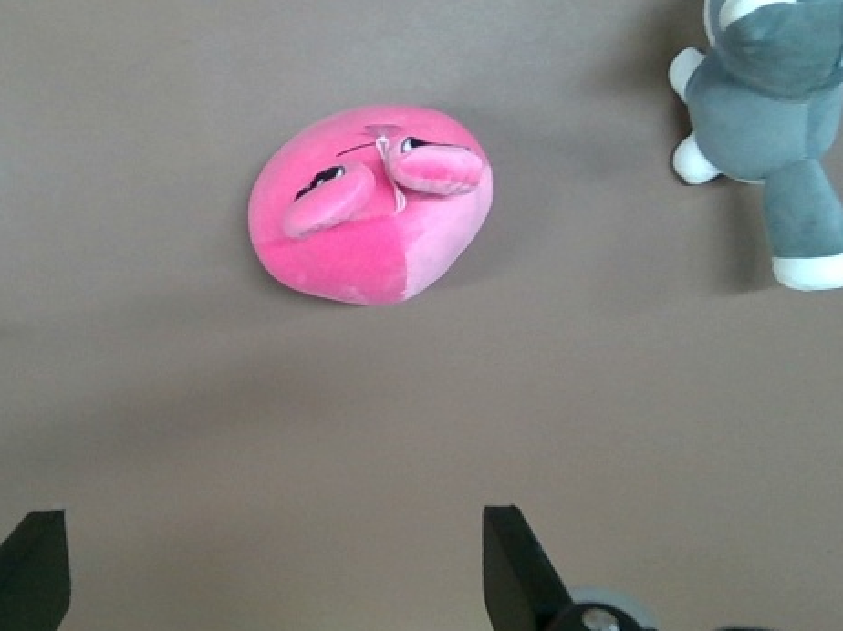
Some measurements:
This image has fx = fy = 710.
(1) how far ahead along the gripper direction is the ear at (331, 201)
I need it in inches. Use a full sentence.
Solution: Along where the gripper points, the separation between its tips and the ear at (331, 201) is 10.3 in.
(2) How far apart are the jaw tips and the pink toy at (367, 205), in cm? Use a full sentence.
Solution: The pink toy at (367, 205) is located 31.1 cm from the end effector's fingertips.
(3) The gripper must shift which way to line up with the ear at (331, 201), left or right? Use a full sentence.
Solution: Measured against the claw, the ear at (331, 201) lies right.
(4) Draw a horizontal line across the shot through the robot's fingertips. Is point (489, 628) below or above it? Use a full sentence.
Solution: Point (489, 628) appears below the robot's fingertips in the shot.
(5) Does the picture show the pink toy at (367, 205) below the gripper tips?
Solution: No.
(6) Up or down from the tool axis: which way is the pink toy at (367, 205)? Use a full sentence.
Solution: To aim directly at the pink toy at (367, 205), the end effector must shift, in its own frame, up.
